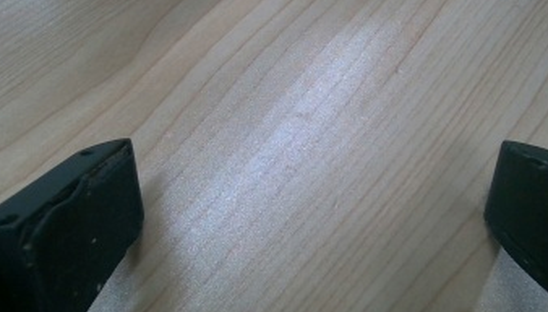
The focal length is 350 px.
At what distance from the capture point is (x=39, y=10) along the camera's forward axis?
129 mm

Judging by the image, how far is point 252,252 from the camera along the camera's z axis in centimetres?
9.5

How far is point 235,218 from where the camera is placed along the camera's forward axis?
9.8 centimetres

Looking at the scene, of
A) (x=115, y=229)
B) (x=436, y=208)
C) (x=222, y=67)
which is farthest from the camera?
(x=222, y=67)

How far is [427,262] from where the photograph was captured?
0.093 meters

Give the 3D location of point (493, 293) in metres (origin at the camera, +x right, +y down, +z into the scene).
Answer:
(0.058, 0.036, 0.089)

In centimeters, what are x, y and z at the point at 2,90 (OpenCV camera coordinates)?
(-8.7, -2.1, 11.6)

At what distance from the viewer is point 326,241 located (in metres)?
0.095

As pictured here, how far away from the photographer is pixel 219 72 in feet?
0.386

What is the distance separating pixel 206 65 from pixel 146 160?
3.7 centimetres

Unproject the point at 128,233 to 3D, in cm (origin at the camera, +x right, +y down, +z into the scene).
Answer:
(-3.5, 1.9, 8.6)

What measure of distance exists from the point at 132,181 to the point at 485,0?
5.45 inches

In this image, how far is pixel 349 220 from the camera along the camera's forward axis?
0.098 m

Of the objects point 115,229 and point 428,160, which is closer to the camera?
point 115,229

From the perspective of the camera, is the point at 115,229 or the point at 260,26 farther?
the point at 260,26

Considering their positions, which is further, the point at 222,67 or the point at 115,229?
the point at 222,67

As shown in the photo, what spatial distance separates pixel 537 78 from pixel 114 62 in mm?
144

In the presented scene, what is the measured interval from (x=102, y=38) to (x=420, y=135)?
11.2cm

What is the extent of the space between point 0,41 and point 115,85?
0.046m

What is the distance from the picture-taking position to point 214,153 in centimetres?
10.6

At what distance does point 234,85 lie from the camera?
0.115m

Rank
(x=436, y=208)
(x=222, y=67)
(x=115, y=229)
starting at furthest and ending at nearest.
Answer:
(x=222, y=67) > (x=436, y=208) > (x=115, y=229)

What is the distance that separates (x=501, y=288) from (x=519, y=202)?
2.9 cm
